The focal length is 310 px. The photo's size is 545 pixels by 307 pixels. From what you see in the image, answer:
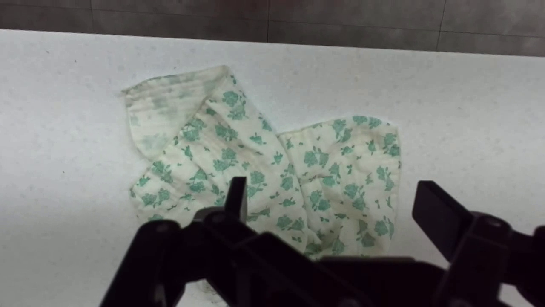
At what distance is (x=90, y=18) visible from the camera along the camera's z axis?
3.564 ft

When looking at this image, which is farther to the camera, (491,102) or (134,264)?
(491,102)

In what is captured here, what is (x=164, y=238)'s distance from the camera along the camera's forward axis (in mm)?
101

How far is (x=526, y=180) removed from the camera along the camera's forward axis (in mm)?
313

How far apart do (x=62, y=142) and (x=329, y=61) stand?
0.263 meters

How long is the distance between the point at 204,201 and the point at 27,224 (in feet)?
0.620

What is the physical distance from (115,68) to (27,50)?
77 mm

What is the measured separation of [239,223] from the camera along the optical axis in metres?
0.112

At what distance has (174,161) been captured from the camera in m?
0.293

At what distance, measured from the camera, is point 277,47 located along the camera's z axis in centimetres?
27.4

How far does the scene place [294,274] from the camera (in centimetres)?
8.1

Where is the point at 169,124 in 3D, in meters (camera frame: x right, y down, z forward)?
(-0.098, -0.028, 0.290)

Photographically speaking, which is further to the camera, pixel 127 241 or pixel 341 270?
pixel 127 241

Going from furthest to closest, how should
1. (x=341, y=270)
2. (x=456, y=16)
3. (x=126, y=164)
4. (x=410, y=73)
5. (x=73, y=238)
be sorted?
(x=456, y=16), (x=73, y=238), (x=126, y=164), (x=410, y=73), (x=341, y=270)

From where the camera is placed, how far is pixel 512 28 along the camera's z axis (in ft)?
3.594

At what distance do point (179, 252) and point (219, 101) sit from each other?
0.166 m

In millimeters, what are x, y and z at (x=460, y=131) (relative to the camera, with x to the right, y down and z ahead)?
(178, -23, 298)

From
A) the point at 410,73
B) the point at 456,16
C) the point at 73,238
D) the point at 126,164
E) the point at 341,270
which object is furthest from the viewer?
the point at 456,16

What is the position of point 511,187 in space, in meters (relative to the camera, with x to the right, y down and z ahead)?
(0.239, 0.032, 0.315)

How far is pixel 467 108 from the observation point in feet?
0.957

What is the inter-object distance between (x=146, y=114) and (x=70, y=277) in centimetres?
21.0

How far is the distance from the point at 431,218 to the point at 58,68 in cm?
31.6

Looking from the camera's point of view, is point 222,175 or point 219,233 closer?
point 219,233
